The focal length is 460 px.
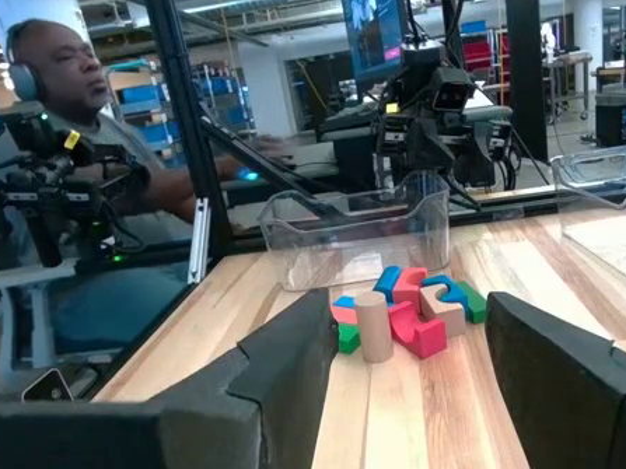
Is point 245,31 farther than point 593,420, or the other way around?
point 245,31

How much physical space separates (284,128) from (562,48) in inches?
106.03

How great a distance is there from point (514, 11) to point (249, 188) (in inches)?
75.29

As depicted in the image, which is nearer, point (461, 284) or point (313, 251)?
point (461, 284)

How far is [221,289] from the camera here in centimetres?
62.7

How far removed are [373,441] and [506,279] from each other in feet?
0.919

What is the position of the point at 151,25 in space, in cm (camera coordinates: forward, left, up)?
(69.1, 23.3, 30.6)

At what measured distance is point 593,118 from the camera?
3756mm

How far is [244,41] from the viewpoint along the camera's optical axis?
4.052 m

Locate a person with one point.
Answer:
[83,88]

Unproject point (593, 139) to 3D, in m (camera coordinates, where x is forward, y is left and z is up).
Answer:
(3.440, -2.291, 0.782)

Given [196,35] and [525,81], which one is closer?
[525,81]

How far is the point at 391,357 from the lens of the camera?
0.409m

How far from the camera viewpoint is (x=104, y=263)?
0.864 meters

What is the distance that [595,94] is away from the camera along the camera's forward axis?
11.487ft

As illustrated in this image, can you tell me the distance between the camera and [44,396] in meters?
0.425

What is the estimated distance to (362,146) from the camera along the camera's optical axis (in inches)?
42.06

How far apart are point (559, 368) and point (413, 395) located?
1.018 feet
